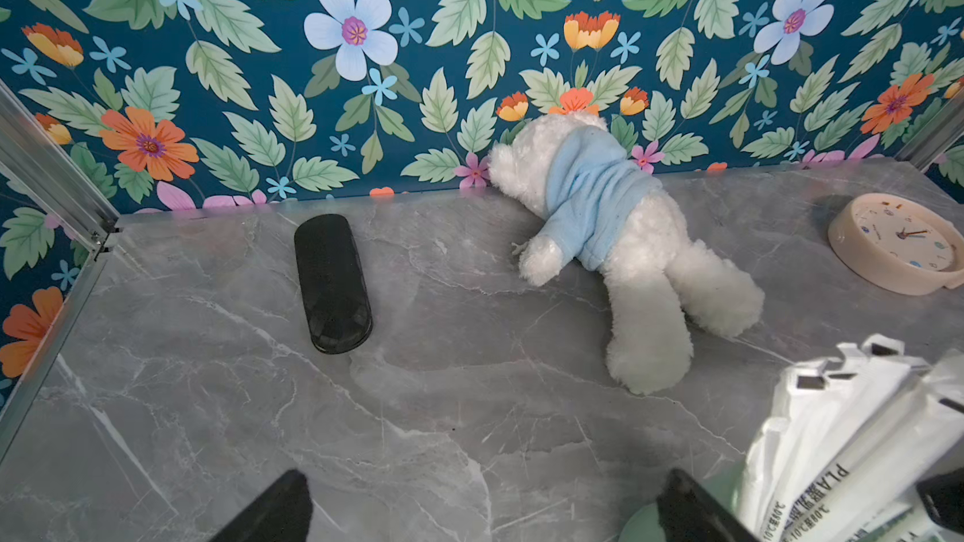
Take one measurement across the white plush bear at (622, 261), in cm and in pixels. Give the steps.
Physical size ≈ 25.6 cm
Edges: (513, 140), (689, 335)
Size in pixels = √((689 - 513)² + (335 - 140)²) = 263 px
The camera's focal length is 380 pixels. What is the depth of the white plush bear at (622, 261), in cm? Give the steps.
Distance = focal length × physical size / size in pixels = 380 × 25.6 / 263 = 37.0 cm
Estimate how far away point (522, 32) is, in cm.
40.4
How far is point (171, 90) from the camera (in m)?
0.393
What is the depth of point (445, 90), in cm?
43.3
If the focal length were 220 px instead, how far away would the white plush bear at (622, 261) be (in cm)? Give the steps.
Distance = focal length × physical size / size in pixels = 220 × 25.6 / 263 = 21.4 cm
